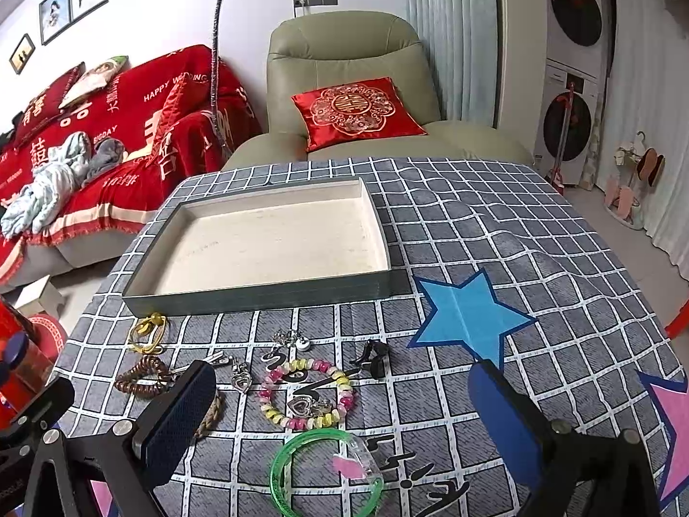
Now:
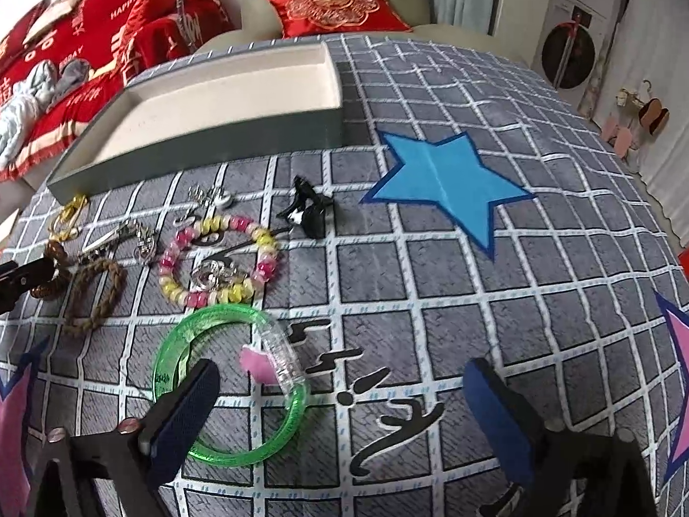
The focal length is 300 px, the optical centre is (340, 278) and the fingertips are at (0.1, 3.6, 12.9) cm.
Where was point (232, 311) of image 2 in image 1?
[325, 433]
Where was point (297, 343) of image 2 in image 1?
[372, 451]
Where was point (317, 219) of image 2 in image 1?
[378, 363]
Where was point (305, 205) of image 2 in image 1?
[371, 356]
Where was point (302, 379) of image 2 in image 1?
[380, 474]
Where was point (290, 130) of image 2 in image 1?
[349, 286]
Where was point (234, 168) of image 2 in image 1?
[305, 313]
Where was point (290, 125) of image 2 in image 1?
[350, 282]
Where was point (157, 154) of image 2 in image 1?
[236, 296]
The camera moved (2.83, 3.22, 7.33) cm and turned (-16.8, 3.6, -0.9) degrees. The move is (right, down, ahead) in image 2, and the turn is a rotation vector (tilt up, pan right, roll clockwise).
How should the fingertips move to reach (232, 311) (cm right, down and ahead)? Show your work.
Match in image 1: (325, 433)
Lens distortion: large, but it mostly cancels out here
With the camera's turn undone = (325, 433) rotated by (16.8, -3.6, 0.9) degrees = (307, 334)
Disparity in x = 307 - 232 = 75 px
Pixels from centre = 307 - 340 = -33 px
Depth = (focal length · move right - pixels from centre · move ahead) / disparity = (300 · 2.83 - (-33) · 7.33) / 75 = (849 - (-241.89)) / 75 = 1090.89 / 75 = 14.5 cm
Right of the camera ≈ -5.5 cm
Down from the camera ≈ 1.7 cm
From the fingertips = (right, down, depth) - fingertips = (-5.5, 1.7, 14.5) - (0.1, 3.6, 12.9) = (-5.6, -1.9, 1.6) cm
Would the fingertips close on that exact spot? no
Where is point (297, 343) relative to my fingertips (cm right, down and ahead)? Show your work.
Match in image 1: (372, 451)
Lens distortion: too large to triangulate
Depth ≈ 13.7 cm
Right of the camera = (x - centre x) · depth / focal length = (297 - 340) · 13.7 / 300 = -2.0 cm
Down from the camera = (y - centre y) · depth / focal length = (343 - 278) · 13.7 / 300 = 3.0 cm
From the fingertips = (right, down, depth) - fingertips = (-2.0, 3.0, 13.7) - (0.1, 3.6, 12.9) = (-2.1, -0.6, 0.8) cm
Would the fingertips close on that exact spot? maybe
